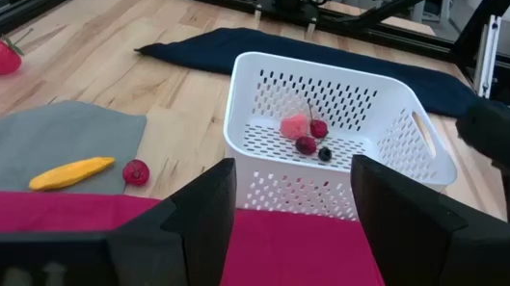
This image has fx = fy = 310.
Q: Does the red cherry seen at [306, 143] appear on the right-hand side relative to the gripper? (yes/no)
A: Yes.
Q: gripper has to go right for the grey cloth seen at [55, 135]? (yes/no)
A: No.
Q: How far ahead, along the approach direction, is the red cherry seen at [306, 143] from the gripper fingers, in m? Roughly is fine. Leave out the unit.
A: 0.22
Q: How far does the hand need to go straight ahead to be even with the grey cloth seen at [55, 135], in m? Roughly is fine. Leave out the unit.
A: 0.17
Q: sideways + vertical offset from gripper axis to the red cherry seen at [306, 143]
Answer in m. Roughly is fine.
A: right: 0.04, down: 0.09
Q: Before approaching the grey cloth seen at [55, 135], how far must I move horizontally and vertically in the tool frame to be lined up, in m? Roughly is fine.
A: left: 0.21, down: 0.06
